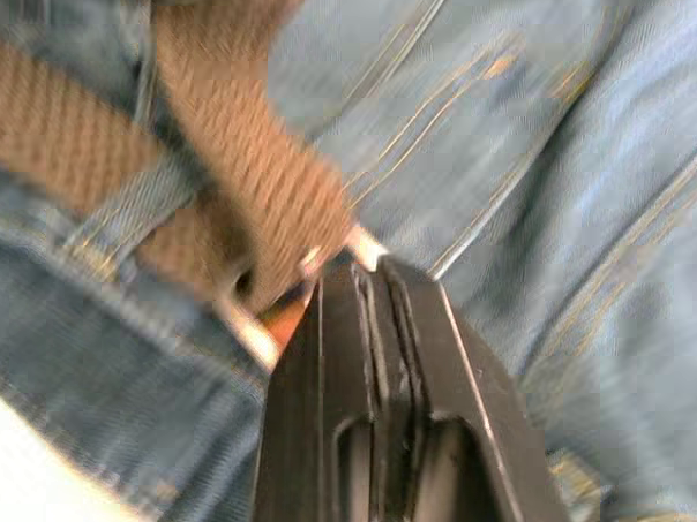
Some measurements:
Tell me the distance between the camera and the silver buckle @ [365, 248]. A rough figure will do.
127 mm
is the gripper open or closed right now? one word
closed
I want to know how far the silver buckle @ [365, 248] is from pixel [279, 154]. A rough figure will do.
34 mm
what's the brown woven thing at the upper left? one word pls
belt
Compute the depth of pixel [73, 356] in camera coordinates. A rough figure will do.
124 mm
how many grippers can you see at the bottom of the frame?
just one
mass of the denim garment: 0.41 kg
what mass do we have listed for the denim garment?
The denim garment's mass is listed as 0.41 kg.
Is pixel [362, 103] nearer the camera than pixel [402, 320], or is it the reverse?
Pixel [402, 320]
